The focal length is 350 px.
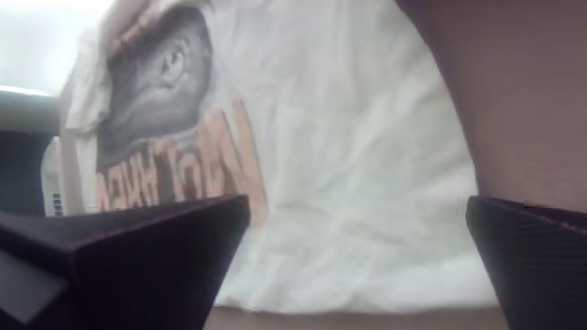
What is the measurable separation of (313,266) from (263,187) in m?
0.07

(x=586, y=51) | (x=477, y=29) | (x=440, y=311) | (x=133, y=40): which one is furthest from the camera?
(x=133, y=40)

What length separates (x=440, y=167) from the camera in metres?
0.17

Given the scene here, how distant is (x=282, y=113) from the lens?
0.26m

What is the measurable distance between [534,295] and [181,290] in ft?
0.27

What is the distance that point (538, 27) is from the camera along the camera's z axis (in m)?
0.14

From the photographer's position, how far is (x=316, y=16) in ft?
0.76

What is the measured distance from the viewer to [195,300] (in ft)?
0.28

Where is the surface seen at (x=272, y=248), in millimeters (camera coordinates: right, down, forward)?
(-17, 63, 260)

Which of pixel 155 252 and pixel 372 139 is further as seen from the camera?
pixel 372 139

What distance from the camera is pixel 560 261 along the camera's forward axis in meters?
0.05

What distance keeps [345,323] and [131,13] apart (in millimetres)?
486

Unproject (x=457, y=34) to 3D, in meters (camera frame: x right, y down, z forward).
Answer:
(0.089, -0.071, 0.169)

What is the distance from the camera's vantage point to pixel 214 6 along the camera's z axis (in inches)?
12.19

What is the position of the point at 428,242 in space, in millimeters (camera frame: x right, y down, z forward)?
(70, 43, 176)

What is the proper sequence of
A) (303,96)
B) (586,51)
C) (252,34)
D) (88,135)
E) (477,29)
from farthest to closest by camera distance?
(88,135) → (252,34) → (303,96) → (477,29) → (586,51)

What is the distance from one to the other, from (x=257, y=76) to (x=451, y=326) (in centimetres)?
22.6

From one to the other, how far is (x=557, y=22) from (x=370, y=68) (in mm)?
112

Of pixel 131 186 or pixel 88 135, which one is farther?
pixel 88 135

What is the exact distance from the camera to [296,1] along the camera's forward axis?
24.3 cm

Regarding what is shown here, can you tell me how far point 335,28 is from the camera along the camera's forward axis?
0.22m

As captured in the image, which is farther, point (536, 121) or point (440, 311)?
point (440, 311)

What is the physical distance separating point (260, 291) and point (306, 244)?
0.211 feet
